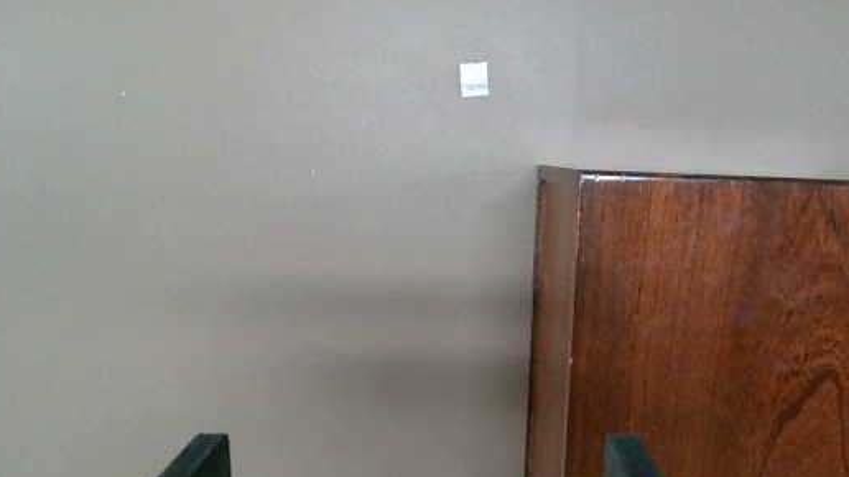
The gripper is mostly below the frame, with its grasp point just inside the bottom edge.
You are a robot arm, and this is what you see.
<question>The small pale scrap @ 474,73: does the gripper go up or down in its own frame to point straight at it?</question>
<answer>The gripper should go up.</answer>
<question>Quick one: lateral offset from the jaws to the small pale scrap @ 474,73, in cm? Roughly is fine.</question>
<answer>Approximately 2 cm right.</answer>
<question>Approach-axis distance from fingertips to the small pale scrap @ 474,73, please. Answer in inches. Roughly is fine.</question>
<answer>About 16 in, forward only.</answer>
